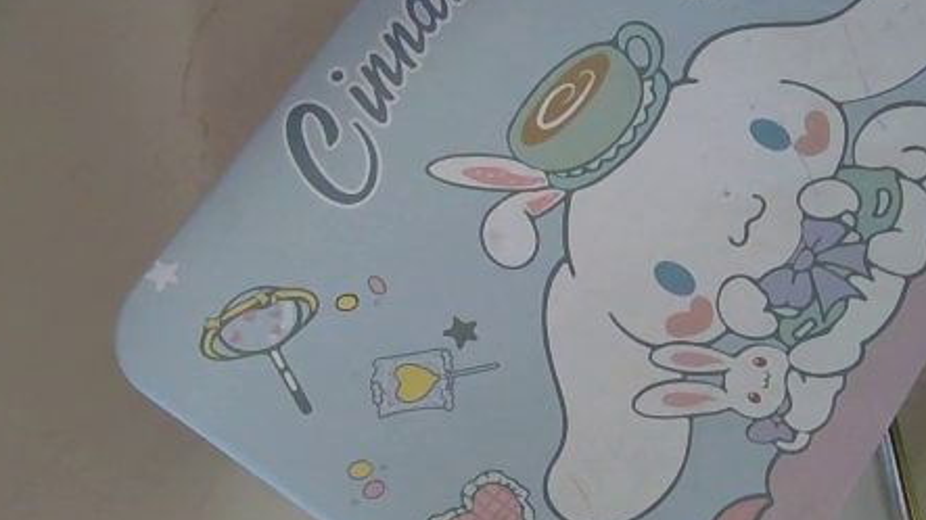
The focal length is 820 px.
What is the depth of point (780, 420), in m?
0.15
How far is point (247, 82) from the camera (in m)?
0.24
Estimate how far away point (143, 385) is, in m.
0.15
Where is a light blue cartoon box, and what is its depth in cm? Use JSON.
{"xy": [644, 230], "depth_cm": 15.5}
